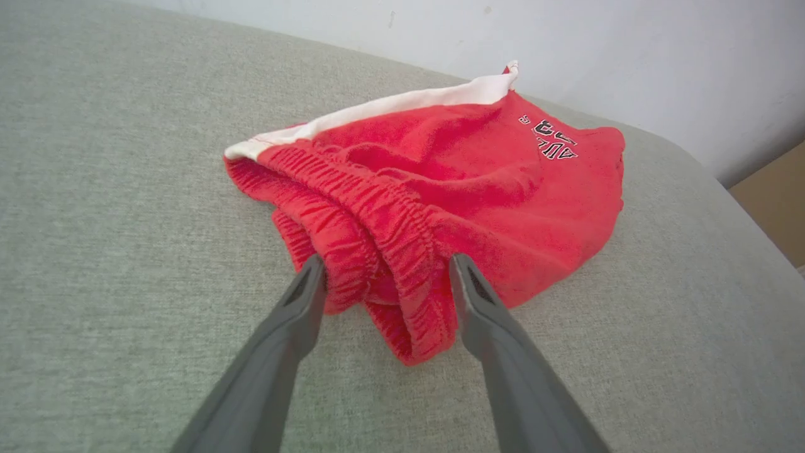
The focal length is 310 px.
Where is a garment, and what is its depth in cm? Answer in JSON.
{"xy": [499, 195], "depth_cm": 18.2}
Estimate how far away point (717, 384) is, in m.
0.192
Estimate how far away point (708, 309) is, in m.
0.232
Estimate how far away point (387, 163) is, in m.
0.162
